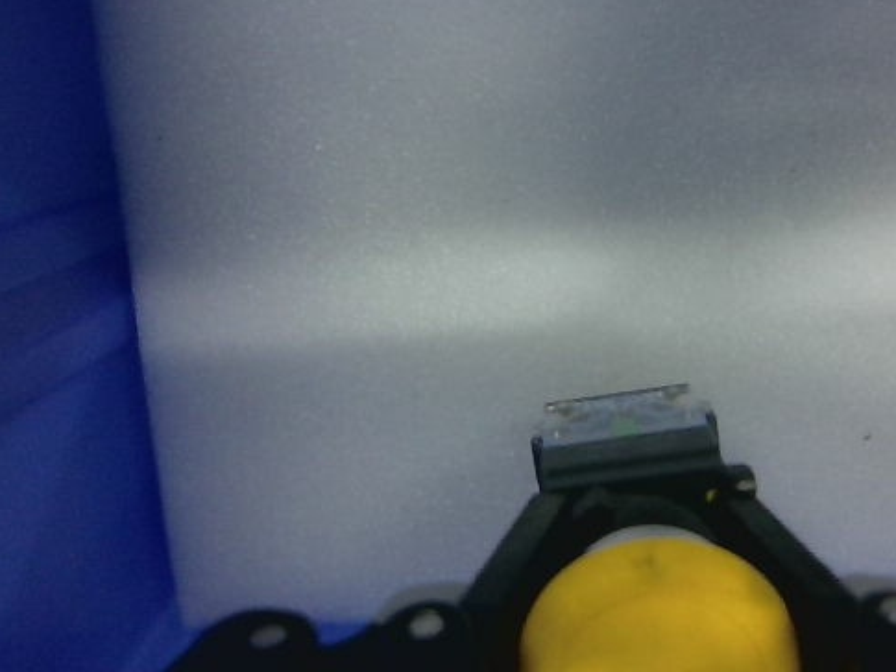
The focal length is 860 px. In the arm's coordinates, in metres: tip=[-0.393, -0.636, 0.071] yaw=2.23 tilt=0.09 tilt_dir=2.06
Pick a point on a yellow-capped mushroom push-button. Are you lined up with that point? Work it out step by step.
Yellow-capped mushroom push-button: pixel (656, 621)
Spot straight below the gripper: (612, 453)
Error right in the picture ≈ -0.004 m
Error up in the picture ≈ 0.012 m (measured parallel to the ground, though from here the point appears below the landing spot)
Picture right, in the arm's axes = (cos(yaw), sin(yaw)) = (cos(2.23), sin(2.23)) = (-0.612, 0.790)
Picture up, in the arm's axes = (-sin(yaw), cos(yaw)) = (-0.790, -0.612)
Move = error right * picture right + error up * picture up = -0.004 * (-0.612, 0.790) + 0.012 * (-0.790, -0.612) = (-0.007, -0.011) m
New position = tip + move = (-0.393, -0.636) + (-0.007, -0.011) = (-0.400, -0.647) m
Length of the move = sqrt((-0.007)^2 + (-0.011)^2) = 0.013 m
Lined up (within 0.02 m)? 0.013 < 0.02, so yes
